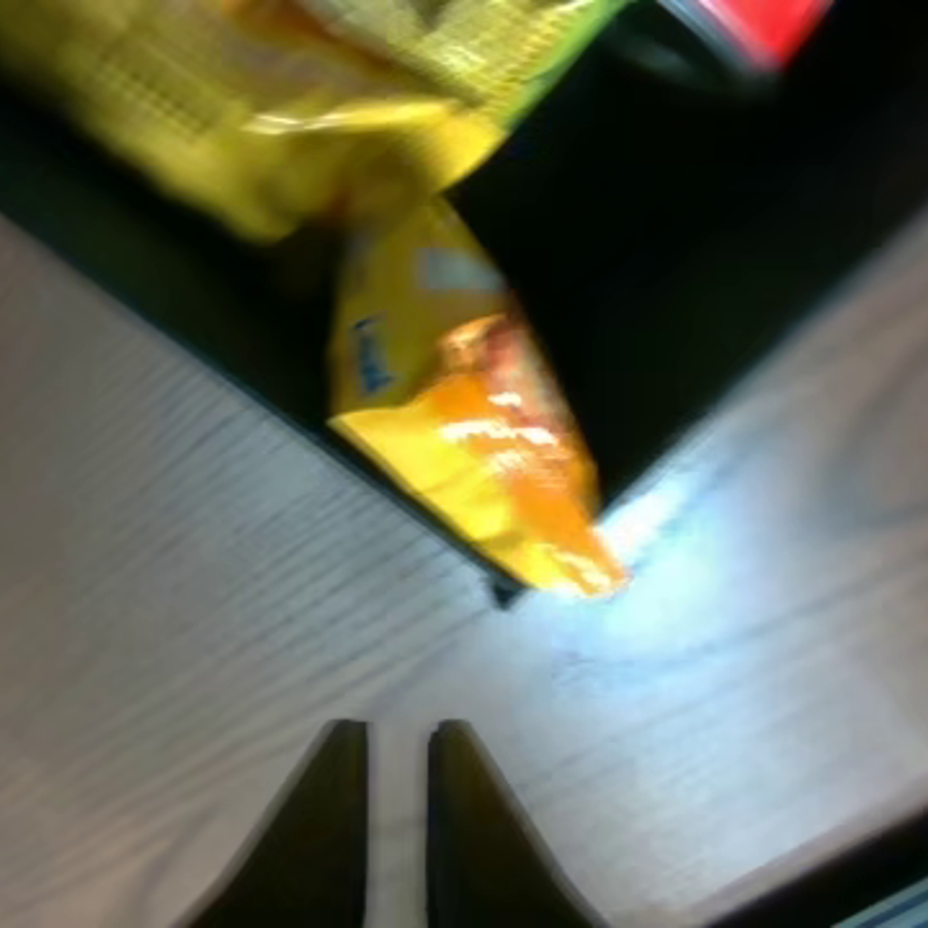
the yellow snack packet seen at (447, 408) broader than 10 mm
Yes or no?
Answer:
yes
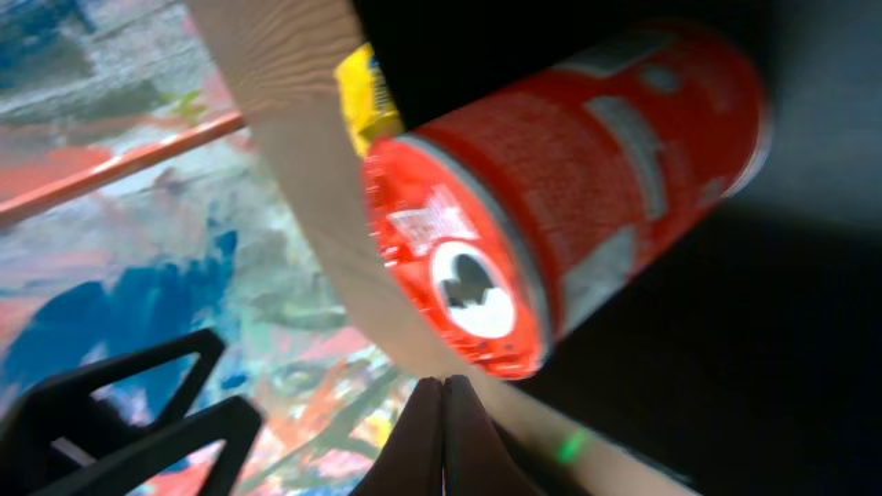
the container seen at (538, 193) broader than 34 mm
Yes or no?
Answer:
yes
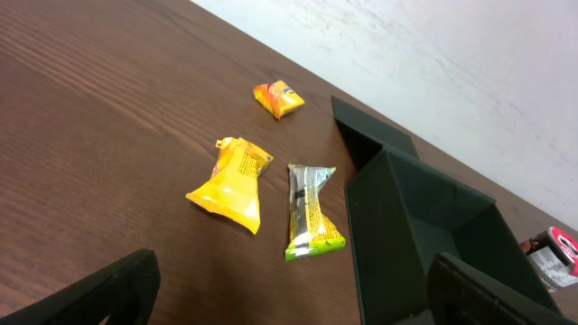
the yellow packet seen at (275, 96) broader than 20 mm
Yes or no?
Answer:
yes
